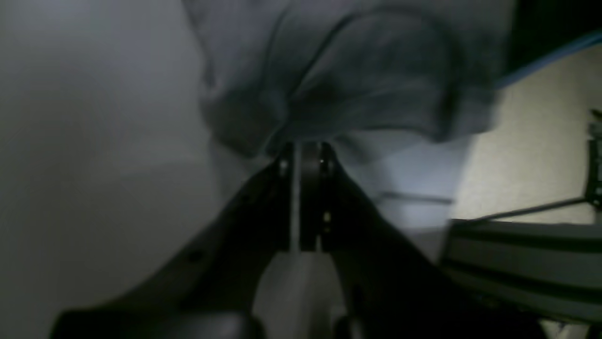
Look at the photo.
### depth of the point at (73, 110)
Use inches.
5.5

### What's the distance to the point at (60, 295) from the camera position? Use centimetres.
13.6

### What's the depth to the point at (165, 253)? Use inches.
5.9

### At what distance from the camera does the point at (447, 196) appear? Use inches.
7.7

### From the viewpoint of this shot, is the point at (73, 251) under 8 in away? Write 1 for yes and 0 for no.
1

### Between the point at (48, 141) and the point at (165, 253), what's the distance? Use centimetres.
8.8

